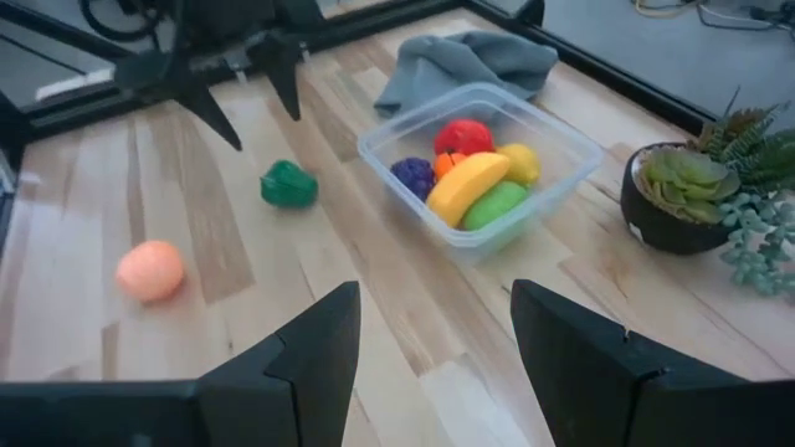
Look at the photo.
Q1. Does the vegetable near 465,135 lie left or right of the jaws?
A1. right

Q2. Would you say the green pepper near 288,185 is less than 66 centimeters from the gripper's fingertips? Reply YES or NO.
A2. YES

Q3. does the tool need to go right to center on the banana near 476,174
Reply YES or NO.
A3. YES

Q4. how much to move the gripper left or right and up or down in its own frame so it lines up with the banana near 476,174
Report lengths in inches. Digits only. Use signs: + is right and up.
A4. (2.1, -0.9)

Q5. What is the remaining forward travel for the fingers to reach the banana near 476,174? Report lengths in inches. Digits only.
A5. 9.2

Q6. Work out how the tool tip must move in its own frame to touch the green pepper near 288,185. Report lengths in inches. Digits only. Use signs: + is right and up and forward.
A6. (-4.8, -1.9, 11.6)

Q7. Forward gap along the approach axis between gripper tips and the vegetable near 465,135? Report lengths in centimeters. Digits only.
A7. 30.9

